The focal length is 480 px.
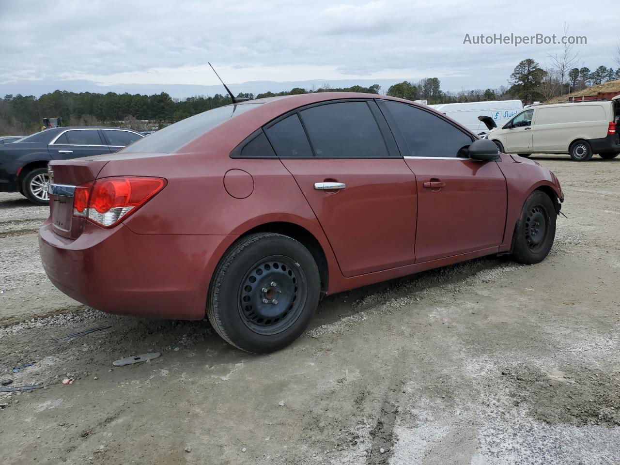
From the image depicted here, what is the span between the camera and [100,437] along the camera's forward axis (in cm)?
220

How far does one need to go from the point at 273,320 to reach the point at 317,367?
0.39 meters

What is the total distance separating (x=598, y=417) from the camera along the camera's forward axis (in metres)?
2.26

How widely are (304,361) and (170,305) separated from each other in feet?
2.80

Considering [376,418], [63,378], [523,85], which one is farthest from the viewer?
[523,85]

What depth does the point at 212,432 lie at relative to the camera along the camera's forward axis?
2221 mm

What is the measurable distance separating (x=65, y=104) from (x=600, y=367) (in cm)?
6749

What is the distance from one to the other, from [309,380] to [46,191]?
9180 millimetres

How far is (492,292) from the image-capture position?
398 cm

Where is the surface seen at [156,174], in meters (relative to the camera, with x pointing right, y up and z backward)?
(-0.81, 0.31, -2.54)

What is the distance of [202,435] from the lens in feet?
7.22

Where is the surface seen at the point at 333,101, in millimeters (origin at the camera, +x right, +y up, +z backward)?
(165, 923, -3391)

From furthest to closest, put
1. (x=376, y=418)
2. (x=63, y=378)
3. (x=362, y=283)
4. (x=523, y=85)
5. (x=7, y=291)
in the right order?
(x=523, y=85)
(x=7, y=291)
(x=362, y=283)
(x=63, y=378)
(x=376, y=418)

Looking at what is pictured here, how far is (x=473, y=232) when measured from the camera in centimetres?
401

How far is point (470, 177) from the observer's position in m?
3.89

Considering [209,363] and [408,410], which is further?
[209,363]

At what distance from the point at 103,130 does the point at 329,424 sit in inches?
380

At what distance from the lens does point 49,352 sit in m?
3.09

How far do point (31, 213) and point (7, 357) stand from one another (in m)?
6.72

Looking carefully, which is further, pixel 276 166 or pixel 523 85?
pixel 523 85

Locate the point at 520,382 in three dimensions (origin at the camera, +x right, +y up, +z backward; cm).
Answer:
(112, -80, -257)

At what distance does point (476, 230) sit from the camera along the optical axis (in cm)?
402

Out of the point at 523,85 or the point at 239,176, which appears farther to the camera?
the point at 523,85
